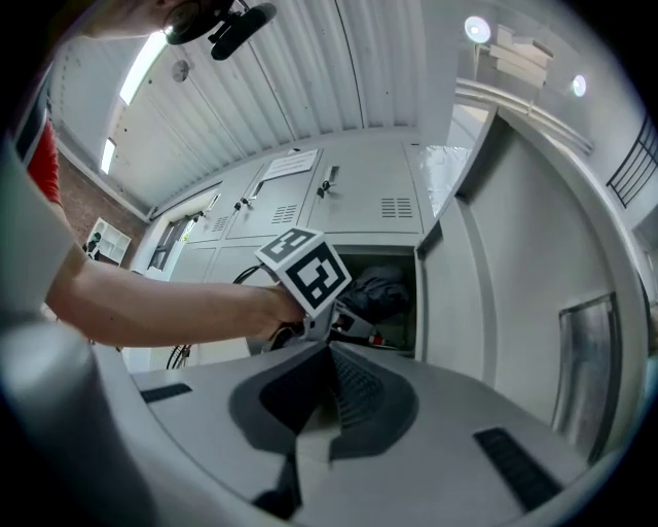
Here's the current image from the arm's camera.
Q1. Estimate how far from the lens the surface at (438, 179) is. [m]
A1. About 0.442m

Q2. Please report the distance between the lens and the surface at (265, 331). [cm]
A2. About 16.6cm

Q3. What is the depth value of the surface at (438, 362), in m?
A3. About 0.166m

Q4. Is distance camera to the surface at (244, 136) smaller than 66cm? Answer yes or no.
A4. No

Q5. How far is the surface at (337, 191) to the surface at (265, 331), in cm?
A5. About 37.2cm

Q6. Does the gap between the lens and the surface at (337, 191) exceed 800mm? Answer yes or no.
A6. No

